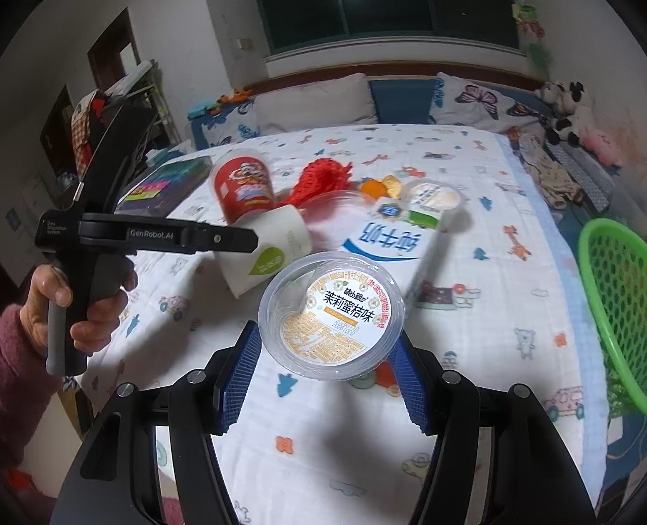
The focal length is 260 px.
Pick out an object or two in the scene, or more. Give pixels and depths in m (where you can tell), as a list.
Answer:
- green plastic basket (617, 308)
- dark box (165, 188): 0.425 m
- clear plastic jelly cup (331, 314)

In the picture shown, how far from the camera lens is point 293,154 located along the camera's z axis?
1.568 ft

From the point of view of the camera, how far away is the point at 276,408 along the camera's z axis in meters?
0.156

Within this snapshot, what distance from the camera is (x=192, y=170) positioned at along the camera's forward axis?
1.545 feet

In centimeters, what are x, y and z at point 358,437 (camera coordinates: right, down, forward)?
(2.2, 11.0, 13.3)

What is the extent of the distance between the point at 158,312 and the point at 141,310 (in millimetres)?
32

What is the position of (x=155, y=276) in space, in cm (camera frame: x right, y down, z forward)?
(-22.5, 1.8, 29.1)

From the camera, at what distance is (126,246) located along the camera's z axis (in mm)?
115

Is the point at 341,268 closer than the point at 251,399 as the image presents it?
Yes

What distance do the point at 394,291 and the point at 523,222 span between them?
0.236 metres

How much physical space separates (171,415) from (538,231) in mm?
341

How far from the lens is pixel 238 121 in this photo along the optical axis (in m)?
1.231

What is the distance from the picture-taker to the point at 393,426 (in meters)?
0.134

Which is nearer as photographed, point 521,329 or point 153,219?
point 153,219

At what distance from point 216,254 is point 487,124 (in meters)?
1.194

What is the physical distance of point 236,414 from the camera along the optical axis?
0.259 feet

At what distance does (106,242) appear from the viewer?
10.8cm

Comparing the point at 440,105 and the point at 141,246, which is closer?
the point at 141,246
